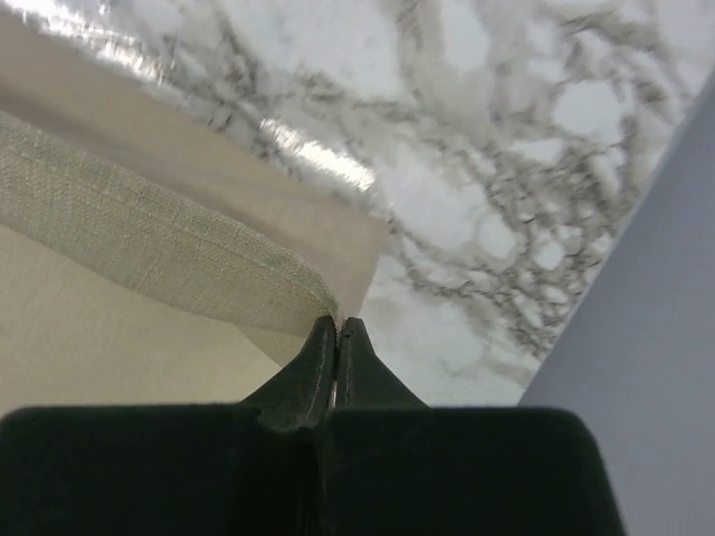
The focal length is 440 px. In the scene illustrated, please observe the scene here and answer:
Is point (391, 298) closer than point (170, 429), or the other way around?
point (170, 429)

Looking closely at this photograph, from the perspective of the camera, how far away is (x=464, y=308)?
303 mm

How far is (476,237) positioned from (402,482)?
0.895 feet

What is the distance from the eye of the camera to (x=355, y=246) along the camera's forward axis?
27.3 centimetres

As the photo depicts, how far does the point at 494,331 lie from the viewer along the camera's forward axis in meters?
0.313

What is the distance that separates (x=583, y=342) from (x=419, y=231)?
170mm

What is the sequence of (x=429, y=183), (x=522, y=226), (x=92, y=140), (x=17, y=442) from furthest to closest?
(x=522, y=226) → (x=429, y=183) → (x=92, y=140) → (x=17, y=442)

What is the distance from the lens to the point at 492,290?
30.4 cm

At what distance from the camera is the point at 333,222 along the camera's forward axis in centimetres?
26.6

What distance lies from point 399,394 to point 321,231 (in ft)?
0.623

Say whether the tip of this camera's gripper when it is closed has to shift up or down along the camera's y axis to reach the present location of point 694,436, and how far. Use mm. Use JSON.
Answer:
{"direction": "down", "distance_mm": 79}

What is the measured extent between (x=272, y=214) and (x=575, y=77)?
0.212 m

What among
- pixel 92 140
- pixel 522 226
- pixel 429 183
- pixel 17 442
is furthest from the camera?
pixel 522 226

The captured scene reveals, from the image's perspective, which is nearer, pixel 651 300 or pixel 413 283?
pixel 413 283

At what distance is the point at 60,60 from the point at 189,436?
25.4cm

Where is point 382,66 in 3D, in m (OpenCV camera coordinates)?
(0.013, -0.117, 0.250)

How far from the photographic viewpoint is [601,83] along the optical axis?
28.4 centimetres

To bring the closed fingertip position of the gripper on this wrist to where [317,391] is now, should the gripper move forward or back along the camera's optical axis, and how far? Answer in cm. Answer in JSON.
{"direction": "back", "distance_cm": 6.3}

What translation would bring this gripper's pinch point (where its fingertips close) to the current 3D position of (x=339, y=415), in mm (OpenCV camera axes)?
(4, -8, -113)

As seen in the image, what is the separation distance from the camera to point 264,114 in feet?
0.794

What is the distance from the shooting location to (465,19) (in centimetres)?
25.4

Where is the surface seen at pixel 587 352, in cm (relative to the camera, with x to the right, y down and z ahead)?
(17.5, 6.3, 33.6)

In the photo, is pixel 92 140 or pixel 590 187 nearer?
pixel 92 140

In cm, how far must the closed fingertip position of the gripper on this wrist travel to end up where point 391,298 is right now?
14.1

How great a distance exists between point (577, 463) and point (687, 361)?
317 mm

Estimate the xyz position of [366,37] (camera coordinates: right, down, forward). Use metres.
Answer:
(0.004, -0.130, 0.244)

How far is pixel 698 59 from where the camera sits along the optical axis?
296mm
